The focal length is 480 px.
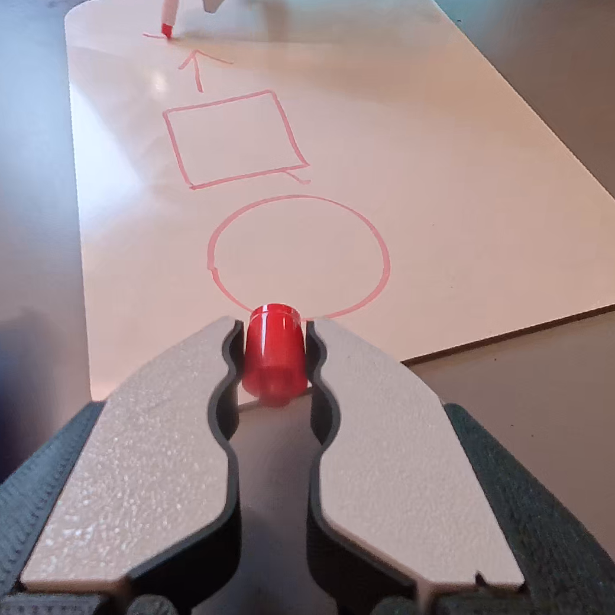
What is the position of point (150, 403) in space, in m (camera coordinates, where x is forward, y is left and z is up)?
(0.091, 0.032, -0.020)

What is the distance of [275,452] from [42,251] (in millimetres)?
142

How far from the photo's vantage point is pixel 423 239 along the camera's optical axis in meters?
0.213

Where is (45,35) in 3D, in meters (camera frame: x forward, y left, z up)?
(0.319, 0.172, 0.172)

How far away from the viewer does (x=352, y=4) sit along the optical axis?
33.2cm

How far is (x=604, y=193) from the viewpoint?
9.01 inches

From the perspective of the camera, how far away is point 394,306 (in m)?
0.193

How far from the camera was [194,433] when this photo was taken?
0.275 ft

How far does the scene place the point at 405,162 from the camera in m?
0.242

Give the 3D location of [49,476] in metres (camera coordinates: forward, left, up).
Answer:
(0.073, 0.043, -0.028)

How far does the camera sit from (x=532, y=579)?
6.2cm

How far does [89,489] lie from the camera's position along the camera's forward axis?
71 millimetres

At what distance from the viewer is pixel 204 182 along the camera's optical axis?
0.236 metres
